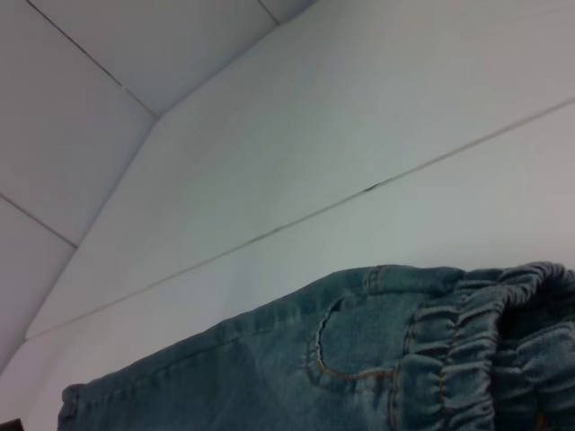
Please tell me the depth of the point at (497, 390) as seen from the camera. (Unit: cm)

approx. 19 cm

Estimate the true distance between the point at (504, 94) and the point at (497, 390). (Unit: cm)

approx. 28 cm

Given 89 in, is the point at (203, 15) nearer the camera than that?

yes

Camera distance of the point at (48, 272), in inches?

approx. 38 in

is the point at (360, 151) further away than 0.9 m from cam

no

